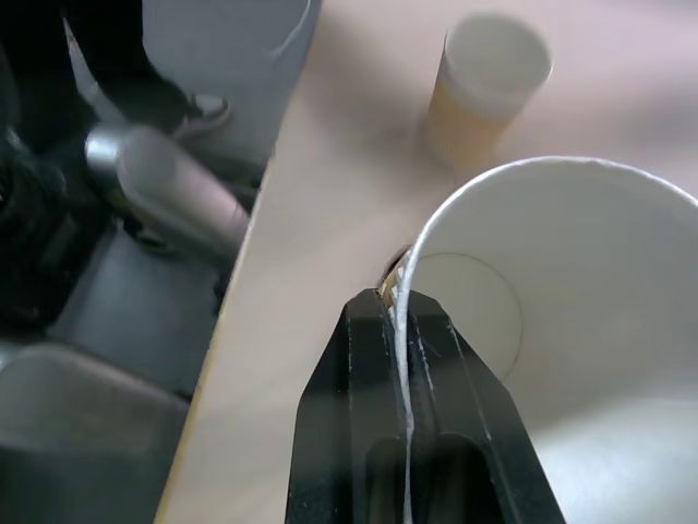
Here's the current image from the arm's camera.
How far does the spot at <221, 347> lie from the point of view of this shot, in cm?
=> 27.7 cm
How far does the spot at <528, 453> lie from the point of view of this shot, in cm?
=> 5.7 cm
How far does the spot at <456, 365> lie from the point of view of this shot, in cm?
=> 6.5 cm
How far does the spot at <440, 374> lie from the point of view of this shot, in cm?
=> 6.4 cm
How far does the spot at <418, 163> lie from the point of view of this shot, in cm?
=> 34.0 cm
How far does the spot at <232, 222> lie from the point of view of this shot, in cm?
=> 49.7 cm
